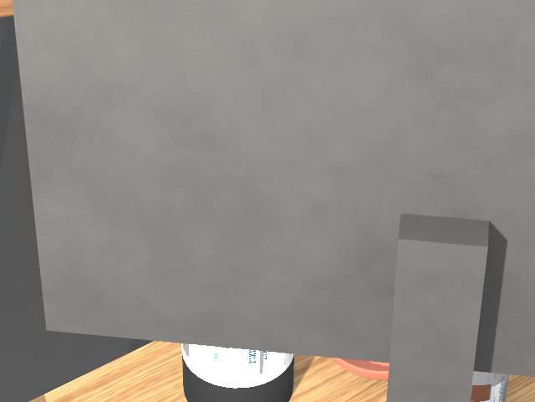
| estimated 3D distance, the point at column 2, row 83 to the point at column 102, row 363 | 0.7 m |
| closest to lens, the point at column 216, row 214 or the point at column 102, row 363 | the point at column 216, row 214 |
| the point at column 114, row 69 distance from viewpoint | 1.0 m |
